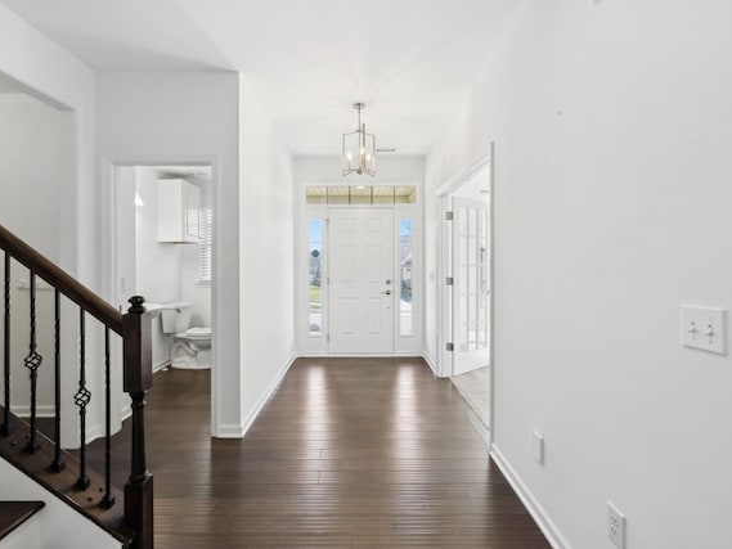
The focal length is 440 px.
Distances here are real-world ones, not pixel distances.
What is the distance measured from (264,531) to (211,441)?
122cm

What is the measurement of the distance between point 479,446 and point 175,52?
3369 millimetres

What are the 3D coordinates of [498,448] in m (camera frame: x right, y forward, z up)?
(0.85, 2.86, -1.11)

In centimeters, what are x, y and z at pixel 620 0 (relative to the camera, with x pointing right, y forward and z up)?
(86, 152, 93)

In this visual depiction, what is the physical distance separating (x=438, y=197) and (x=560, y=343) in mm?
3253

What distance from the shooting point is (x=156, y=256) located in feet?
17.4

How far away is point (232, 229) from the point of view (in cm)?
323

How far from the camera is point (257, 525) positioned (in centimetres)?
217

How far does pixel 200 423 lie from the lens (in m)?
3.53

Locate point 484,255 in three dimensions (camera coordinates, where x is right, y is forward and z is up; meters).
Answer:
(1.44, 5.43, 0.23)

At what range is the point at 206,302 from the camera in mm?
5834

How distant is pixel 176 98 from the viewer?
128 inches

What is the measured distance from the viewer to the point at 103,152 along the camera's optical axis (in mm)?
3216

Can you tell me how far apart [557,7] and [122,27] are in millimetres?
2409

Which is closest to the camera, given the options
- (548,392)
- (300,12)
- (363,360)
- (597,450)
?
(597,450)

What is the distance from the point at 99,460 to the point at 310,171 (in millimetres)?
4076

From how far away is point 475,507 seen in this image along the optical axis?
234cm

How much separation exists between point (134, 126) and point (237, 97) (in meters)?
0.78

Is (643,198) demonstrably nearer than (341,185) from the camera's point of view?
Yes

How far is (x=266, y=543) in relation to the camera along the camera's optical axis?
2024 millimetres

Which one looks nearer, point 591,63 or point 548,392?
point 591,63

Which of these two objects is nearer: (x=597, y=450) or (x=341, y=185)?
(x=597, y=450)

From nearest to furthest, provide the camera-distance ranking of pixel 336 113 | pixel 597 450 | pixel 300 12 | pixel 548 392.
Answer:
pixel 597 450 → pixel 548 392 → pixel 300 12 → pixel 336 113
